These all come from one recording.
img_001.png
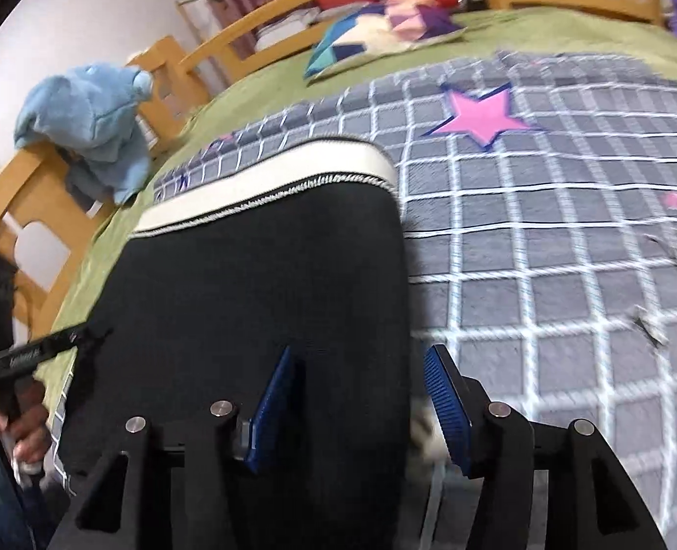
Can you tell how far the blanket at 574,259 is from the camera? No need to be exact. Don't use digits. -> fifteen centimetres
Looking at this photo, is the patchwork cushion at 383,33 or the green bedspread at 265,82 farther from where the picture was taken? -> the green bedspread
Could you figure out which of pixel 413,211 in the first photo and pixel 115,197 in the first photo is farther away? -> pixel 115,197 in the first photo
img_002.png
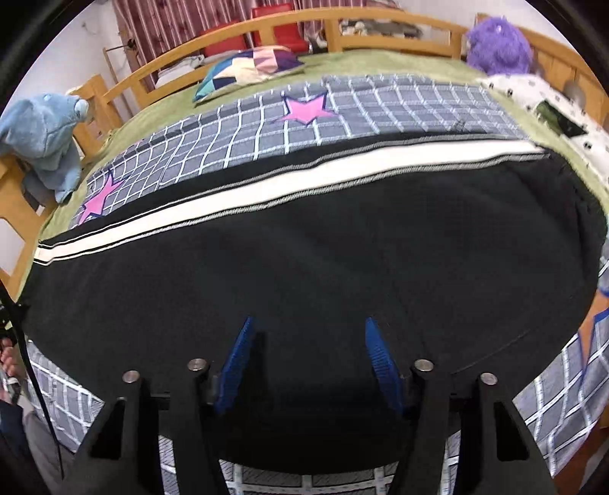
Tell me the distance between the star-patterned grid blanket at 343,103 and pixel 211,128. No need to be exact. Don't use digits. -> twenty-five centimetres
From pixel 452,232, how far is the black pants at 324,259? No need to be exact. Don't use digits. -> ten centimetres
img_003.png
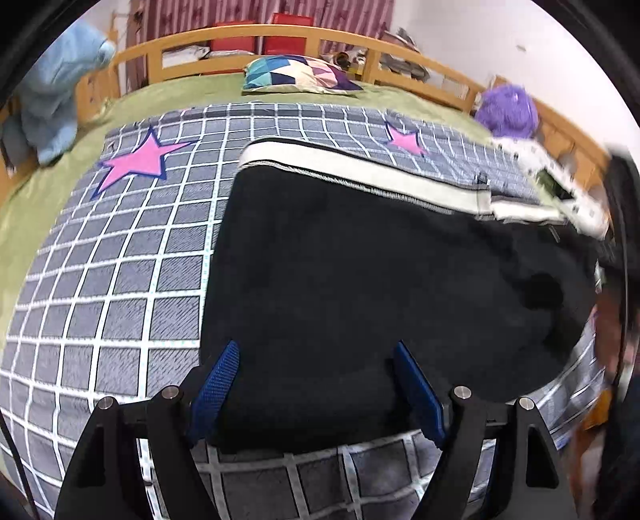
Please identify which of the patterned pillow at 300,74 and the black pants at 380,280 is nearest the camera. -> the black pants
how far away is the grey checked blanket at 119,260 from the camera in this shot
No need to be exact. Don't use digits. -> seventeen centimetres
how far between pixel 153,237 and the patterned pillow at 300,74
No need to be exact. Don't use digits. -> sixty-seven centimetres
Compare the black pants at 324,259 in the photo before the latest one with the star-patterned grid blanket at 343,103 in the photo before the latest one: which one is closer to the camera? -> the black pants
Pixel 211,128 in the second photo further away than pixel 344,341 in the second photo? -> yes
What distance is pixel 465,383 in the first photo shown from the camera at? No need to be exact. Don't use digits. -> nine centimetres
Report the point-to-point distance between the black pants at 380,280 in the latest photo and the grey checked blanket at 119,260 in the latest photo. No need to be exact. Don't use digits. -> twenty-two centimetres
